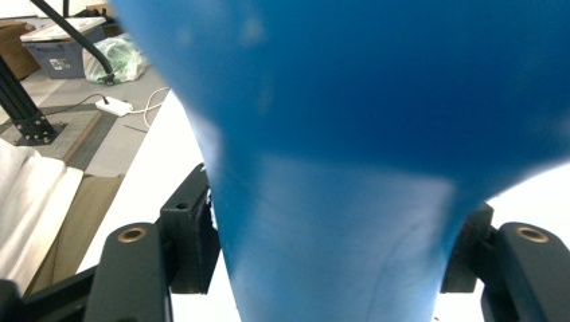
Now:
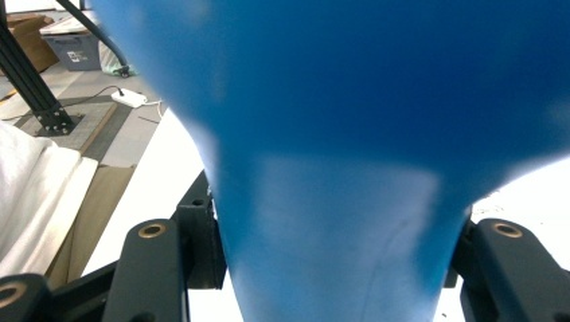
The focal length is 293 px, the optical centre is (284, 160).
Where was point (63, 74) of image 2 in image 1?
[45, 82]
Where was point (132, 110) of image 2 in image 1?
[117, 119]
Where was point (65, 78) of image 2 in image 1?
[46, 86]
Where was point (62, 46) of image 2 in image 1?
[44, 53]
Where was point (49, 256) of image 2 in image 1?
[31, 271]
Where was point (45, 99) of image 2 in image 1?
[25, 108]
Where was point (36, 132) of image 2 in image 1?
[16, 141]
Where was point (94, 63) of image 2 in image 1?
[78, 71]
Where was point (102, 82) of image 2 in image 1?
[86, 90]
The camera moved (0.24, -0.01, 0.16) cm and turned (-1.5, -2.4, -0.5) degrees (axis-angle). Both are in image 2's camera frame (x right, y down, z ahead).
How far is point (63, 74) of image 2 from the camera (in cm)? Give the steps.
In image 1: (45, 82)
Lens distortion: small
With the camera's turn undone = (45, 82) rotated by (1.5, 2.4, 0.5) degrees = (64, 74)
Parallax in x = 64 − 63 = 1 px, too small to triangulate
Depth by eye ≈ 198.5 cm
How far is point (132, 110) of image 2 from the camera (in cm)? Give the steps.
In image 1: (117, 119)
Lens distortion: small
With the camera's turn undone = (117, 119) rotated by (1.5, 2.4, 0.5) degrees = (133, 111)
Parallax in x = 133 − 132 = 1 px, too small to triangulate
Depth by eye ≈ 159.3 cm
